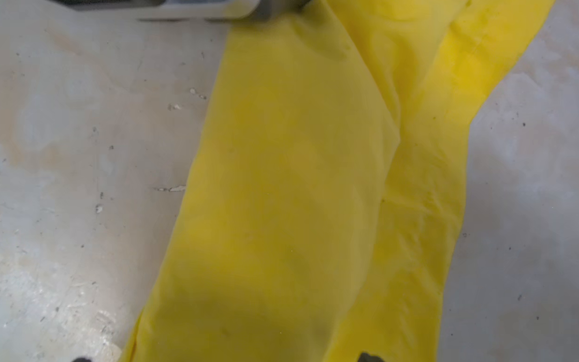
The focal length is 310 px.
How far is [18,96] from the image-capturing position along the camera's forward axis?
0.14 metres

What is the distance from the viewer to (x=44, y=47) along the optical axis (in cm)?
14.1

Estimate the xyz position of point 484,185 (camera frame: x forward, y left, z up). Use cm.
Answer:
(23.8, -12.5, -0.3)

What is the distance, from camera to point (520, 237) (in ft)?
0.81

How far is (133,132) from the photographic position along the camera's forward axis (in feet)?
0.52

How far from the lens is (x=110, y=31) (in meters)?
0.15

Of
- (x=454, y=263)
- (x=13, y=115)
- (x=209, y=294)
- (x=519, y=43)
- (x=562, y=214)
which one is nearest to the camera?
(x=209, y=294)

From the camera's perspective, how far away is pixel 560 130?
0.26m

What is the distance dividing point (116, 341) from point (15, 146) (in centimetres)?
10.9

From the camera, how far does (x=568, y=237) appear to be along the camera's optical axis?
0.26 m

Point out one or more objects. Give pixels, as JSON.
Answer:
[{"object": "shorts", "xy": [271, 224]}]

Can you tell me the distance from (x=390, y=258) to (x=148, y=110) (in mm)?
161

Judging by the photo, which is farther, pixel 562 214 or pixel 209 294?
pixel 562 214

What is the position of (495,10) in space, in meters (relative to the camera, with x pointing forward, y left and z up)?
(0.198, -0.110, 0.088)

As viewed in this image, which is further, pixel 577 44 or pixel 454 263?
pixel 577 44

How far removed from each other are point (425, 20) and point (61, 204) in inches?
7.72

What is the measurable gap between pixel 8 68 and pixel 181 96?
88 mm

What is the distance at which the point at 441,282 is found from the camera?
21.2cm
